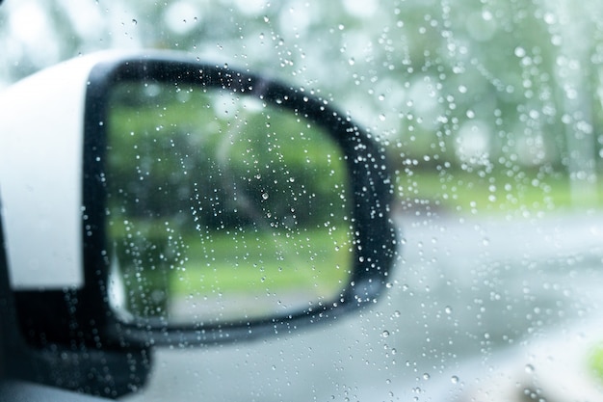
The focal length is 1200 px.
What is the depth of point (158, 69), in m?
0.807
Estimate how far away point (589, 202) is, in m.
0.641
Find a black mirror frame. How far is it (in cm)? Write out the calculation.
Location: (284, 98)
Edge pixels: (85, 159), (394, 234)
Apparent size = √((394 − 85)² + (234 − 159)²) = 318 px
Physical size ≈ 20.1 cm
Distance = focal length × physical size / apparent size = 1200 × 20.1 / 318 = 75.8 cm
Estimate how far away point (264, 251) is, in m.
0.758
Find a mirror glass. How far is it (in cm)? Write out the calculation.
Location: (220, 207)
Edge pixels: (106, 138), (347, 282)
Apparent size = √((347 − 106)² + (282 − 138)²) = 281 px
Physical size ≈ 18.3 cm
Distance = focal length × physical size / apparent size = 1200 × 18.3 / 281 = 78.1 cm
